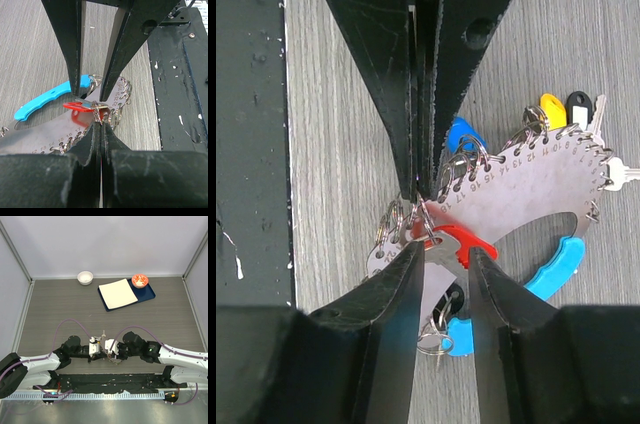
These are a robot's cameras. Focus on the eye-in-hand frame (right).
Must the end effector translate rightward to align with the light blue grip at (x=560, y=269)? Yes or no?
Yes.
Estimate how much forward motion is left before the fingertips come level with the red key at (x=449, y=237).
~0.012 metres.
